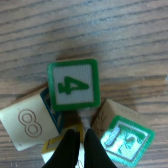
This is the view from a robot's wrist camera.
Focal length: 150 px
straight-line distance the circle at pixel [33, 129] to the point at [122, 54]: 8.3 cm.
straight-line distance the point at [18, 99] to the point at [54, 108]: 4.5 cm.
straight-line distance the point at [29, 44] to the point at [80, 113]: 6.8 cm.
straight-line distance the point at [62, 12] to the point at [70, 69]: 4.9 cm.
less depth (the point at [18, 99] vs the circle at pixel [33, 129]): The circle at pixel [33, 129].
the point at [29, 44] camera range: 11.2 cm.
